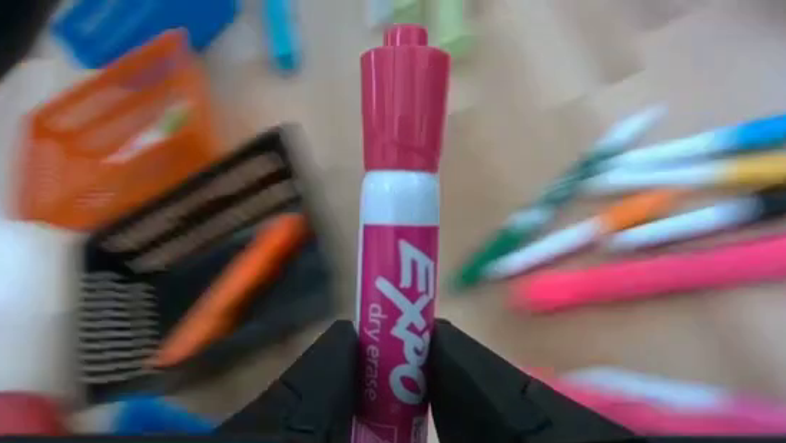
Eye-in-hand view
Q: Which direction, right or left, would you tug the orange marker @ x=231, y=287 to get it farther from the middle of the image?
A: Left.
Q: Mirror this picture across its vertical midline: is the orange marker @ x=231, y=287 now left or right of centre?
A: Right.
